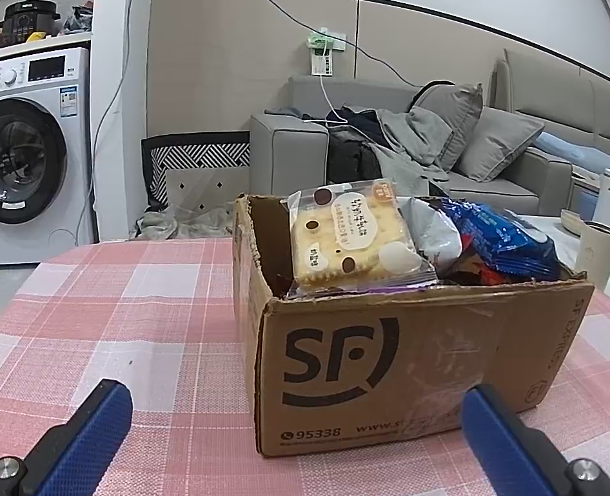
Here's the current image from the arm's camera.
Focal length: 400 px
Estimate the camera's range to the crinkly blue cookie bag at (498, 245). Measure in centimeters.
22.7 cm.
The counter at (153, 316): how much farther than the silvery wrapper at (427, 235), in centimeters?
13.5 cm.
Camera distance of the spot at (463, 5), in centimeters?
215.7 cm.
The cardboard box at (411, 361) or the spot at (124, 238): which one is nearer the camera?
The cardboard box at (411, 361).
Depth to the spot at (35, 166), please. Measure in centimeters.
134.6 cm.
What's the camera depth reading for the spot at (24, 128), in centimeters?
126.3 cm.
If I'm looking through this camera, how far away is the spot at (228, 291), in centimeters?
43.8 cm.
